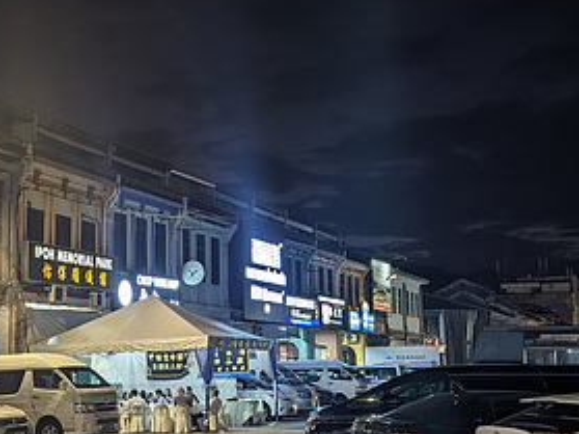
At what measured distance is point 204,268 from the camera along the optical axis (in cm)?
4174

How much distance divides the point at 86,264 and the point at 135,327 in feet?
18.8

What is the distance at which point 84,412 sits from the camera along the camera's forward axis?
23.0 metres

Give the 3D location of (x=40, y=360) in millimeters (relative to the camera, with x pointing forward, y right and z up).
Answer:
(23451, -5623, -3241)

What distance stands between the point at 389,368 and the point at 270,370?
15440 millimetres

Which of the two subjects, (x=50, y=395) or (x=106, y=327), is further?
(x=106, y=327)

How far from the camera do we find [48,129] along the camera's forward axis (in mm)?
36072

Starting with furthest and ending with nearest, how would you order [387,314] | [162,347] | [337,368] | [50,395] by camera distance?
[387,314]
[337,368]
[162,347]
[50,395]

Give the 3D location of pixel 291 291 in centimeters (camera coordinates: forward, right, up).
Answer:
(5161, 8, -362)

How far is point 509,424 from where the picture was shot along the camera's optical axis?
33.4ft

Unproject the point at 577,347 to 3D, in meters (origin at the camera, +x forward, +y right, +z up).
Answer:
(25.37, 6.59, -3.03)

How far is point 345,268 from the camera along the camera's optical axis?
199 ft

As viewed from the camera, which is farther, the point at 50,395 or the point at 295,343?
the point at 295,343

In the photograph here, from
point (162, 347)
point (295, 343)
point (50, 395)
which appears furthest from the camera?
point (295, 343)

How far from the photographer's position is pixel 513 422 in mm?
10205

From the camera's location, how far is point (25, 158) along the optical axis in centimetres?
3065

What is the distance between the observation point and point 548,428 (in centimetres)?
971

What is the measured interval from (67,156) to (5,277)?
5666mm

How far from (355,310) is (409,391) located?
4323cm

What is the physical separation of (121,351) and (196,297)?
13233 mm

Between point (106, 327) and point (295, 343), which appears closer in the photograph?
point (106, 327)

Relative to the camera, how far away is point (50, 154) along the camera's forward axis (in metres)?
32.8

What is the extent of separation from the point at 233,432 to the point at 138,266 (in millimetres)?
10673
